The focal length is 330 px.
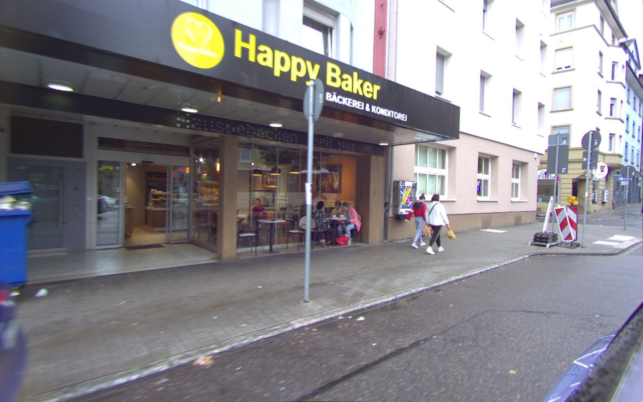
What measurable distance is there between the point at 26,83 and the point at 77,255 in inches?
165

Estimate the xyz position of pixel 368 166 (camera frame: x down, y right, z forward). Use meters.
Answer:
(-0.88, 1.56, 10.08)

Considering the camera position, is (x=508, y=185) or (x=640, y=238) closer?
(x=640, y=238)

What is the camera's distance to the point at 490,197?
15.5m

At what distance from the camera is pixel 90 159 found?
314 inches

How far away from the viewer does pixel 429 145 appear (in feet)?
40.6

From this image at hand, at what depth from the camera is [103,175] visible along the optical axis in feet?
27.2

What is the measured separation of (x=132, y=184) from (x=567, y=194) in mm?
31520

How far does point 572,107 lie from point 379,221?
26.5 meters

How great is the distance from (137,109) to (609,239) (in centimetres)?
1493

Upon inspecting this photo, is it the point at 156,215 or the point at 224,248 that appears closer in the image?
the point at 224,248

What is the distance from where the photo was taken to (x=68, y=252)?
766 centimetres

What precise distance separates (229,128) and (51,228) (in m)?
4.71

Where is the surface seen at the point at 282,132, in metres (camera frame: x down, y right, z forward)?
(-1.46, -0.83, 7.87)

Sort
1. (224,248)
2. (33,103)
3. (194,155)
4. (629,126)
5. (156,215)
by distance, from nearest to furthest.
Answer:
1. (33,103)
2. (224,248)
3. (194,155)
4. (156,215)
5. (629,126)

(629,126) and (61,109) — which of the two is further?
(629,126)

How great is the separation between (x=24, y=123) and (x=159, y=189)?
7.14 m

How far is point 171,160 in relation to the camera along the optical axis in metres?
9.16

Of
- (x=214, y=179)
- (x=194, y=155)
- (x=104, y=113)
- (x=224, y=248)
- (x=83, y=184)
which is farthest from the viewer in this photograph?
(x=214, y=179)

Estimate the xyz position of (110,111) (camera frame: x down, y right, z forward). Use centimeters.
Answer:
(-140, -351, 564)

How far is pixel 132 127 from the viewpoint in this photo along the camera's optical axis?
8.51 m

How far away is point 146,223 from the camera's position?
12546 mm

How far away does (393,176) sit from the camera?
10.3 meters
